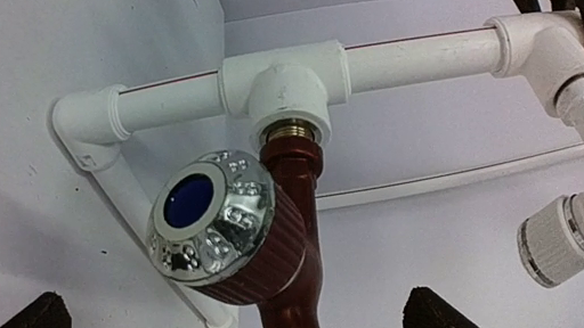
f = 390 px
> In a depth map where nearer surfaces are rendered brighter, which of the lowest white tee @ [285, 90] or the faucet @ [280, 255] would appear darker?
the lowest white tee
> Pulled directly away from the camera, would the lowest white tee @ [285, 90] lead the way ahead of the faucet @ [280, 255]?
yes
